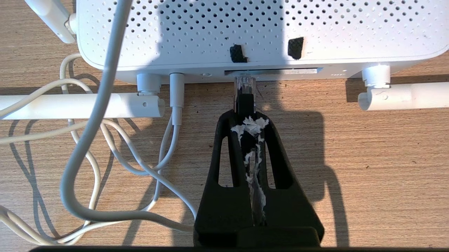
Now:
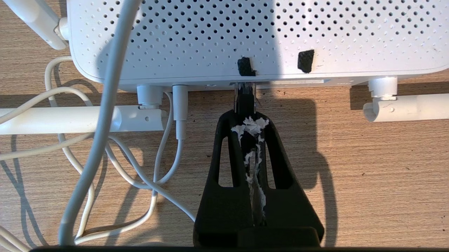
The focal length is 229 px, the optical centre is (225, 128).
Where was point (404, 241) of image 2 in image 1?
[413, 240]
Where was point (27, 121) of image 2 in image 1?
[40, 108]
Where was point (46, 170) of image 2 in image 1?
[56, 158]
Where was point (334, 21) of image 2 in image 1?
[323, 11]
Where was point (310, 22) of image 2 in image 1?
[299, 11]
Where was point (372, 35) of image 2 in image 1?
[361, 23]
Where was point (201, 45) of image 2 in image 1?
[196, 34]
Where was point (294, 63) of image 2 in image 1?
[284, 50]
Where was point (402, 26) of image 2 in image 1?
[391, 14]
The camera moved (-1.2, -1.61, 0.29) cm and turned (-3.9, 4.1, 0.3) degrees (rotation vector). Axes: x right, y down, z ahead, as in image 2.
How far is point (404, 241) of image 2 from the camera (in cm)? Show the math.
Match in image 1: (413, 240)
Lens distortion: small
With the camera's turn undone = (413, 240) rotated by (3.9, -4.1, -0.3) degrees = (383, 215)
Parallax in y = 215 - 241 = -26 px
Pixels from centre = 215 - 128 = 87 px
Depth = (focal length × move down - pixels from centre × move ahead) / parallax = (229 × (-1.61) - 87 × 0.29) / (-26) = (-368.69 - 25.23) / (-26) = -393.92 / (-26) = 15.2 cm
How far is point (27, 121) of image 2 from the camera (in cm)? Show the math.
Match in image 1: (40, 108)
Lens distortion: small
With the camera's turn undone = (40, 108) rotated by (3.9, -4.1, -0.3) degrees = (9, 91)
Parallax in y = 91 - 121 = -30 px
Pixels from centre = 91 - 128 = -37 px
Depth = (focal length × move down - pixels from centre × move ahead) / parallax = (229 × (-1.61) - (-37) × 0.29) / (-30) = (-368.69 - (-10.73)) / (-30) = -357.96 / (-30) = 11.9 cm
